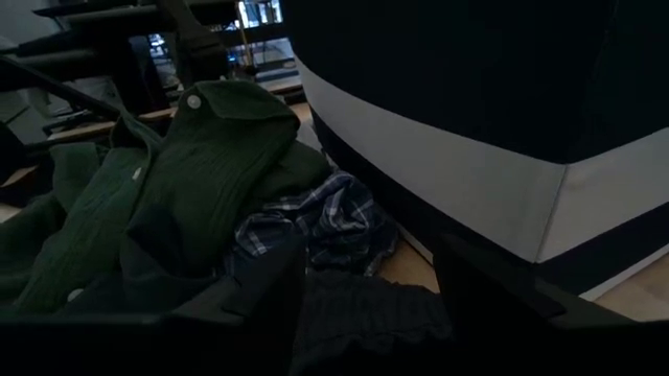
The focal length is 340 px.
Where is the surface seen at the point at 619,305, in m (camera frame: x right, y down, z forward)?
(0.215, 0.088, 0.254)

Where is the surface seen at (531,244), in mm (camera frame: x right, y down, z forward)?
(100, 28, 171)

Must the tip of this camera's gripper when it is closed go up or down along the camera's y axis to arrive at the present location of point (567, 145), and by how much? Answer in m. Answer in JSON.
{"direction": "up", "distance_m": 0.036}

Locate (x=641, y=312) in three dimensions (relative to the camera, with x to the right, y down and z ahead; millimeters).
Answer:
(226, 91, 248)

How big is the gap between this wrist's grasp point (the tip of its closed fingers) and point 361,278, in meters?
0.083

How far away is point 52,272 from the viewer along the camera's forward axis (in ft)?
0.733

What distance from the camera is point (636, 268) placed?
25.8 cm

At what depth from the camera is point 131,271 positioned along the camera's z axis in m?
0.184

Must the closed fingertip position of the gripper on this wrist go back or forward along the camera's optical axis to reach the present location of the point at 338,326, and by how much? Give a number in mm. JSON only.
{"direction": "forward", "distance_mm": 48}

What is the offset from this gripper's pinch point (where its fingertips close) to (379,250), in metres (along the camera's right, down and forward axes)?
(0.029, 0.036, 0.194)

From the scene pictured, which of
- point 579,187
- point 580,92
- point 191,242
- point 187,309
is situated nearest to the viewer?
point 187,309

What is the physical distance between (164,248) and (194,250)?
0.029 meters

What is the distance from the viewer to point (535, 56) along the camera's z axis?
0.398 ft

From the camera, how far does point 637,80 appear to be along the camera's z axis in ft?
0.401

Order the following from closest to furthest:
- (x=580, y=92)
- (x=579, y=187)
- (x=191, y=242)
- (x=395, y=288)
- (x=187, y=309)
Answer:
(x=187, y=309) < (x=580, y=92) < (x=579, y=187) < (x=395, y=288) < (x=191, y=242)

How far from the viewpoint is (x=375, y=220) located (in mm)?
291

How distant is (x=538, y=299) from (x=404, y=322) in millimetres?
109

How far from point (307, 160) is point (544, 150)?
202 mm

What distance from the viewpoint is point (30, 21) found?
1.032 m

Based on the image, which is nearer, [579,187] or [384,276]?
[579,187]

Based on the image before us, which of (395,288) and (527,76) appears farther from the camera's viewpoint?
(395,288)

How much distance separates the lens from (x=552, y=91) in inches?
4.83

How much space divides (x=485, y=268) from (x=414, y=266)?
0.235 meters

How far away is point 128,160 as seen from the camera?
0.279 meters

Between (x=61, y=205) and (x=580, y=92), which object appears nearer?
(x=580, y=92)

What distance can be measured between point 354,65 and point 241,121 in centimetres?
11.8

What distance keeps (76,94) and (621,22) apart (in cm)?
73.3
